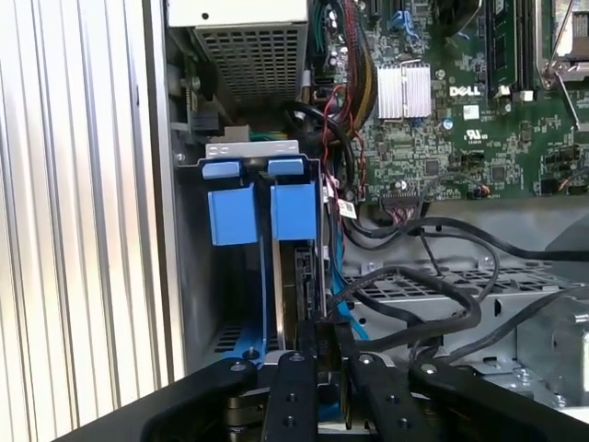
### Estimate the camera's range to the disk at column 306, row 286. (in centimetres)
Around 18.0 cm.

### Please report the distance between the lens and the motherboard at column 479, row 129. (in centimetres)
It's 30.8 cm away.

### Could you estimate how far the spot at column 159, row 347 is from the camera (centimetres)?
33.5 cm.

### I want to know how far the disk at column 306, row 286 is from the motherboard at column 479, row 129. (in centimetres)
22.8 cm

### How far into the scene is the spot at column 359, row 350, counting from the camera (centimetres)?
It's 12.4 cm away.

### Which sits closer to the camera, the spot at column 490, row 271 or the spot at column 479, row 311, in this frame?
That would be the spot at column 479, row 311.

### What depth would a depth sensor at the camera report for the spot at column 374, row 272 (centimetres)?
It's 28.5 cm away.

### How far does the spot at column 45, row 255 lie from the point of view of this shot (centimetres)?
About 32.6 cm from the camera.

